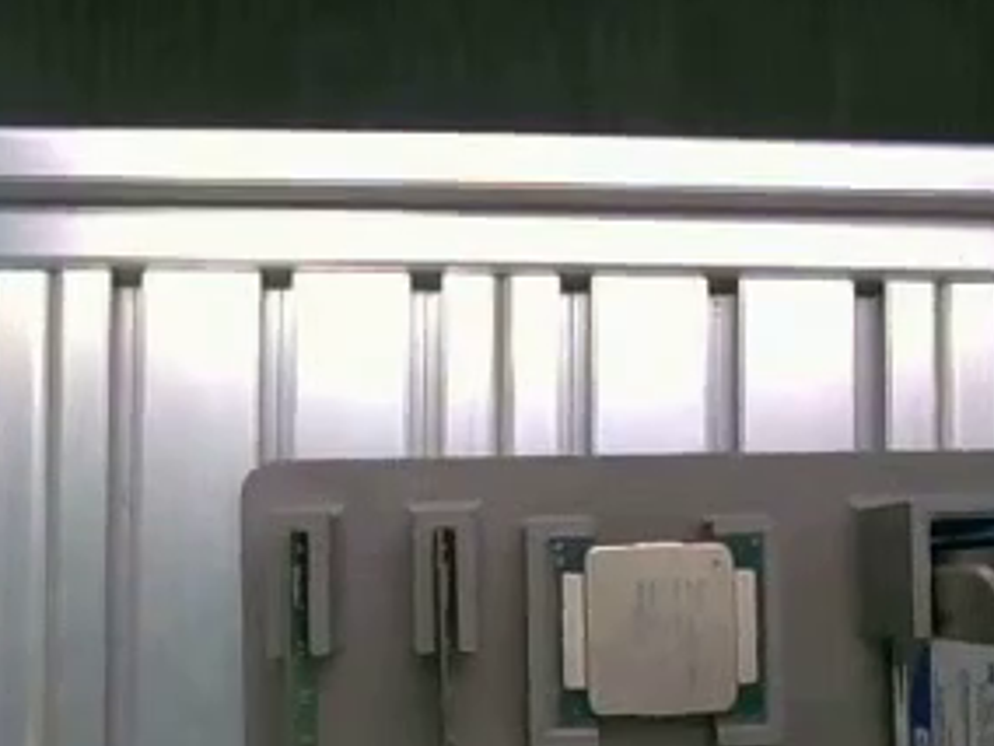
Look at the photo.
### How broad is the square silver processor at pixel (663, 604)? Tell me briefly.
47 millimetres

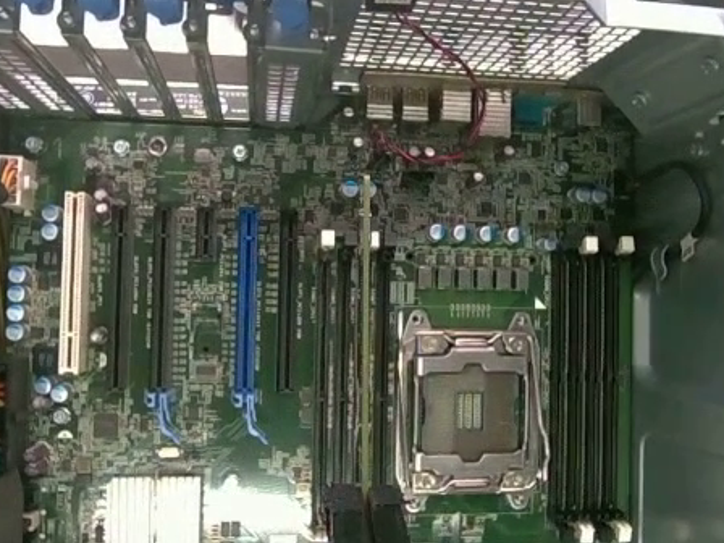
### How broad is the CPU socket at pixel (469, 411)? Tell me briefly.
76 millimetres

